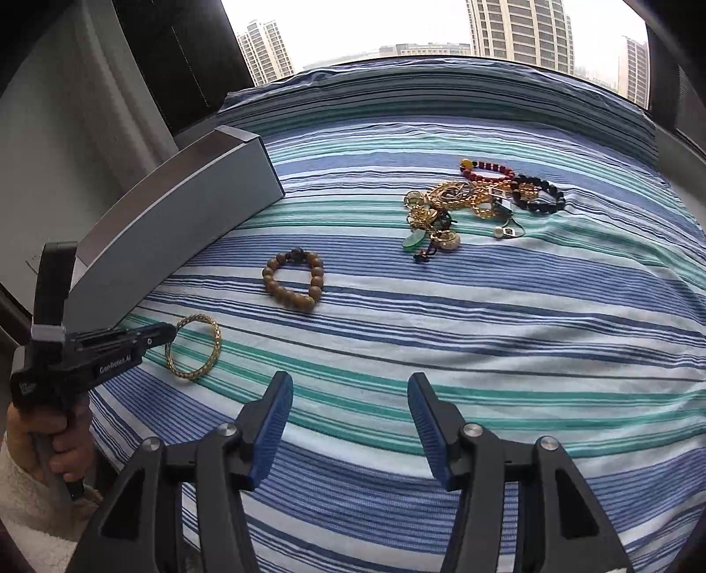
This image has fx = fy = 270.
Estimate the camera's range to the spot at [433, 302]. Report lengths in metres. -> 0.201 metres
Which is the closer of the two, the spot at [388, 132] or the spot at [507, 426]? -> The spot at [507, 426]
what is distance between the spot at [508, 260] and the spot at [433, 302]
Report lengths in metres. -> 0.084 metres
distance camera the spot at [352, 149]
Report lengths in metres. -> 0.398 metres
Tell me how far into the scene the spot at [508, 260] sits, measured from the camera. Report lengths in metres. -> 0.206 metres
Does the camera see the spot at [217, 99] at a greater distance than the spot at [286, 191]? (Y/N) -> Y
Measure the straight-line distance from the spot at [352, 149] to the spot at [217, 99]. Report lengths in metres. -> 0.672 metres
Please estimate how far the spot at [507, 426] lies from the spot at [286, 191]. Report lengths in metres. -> 0.375 metres
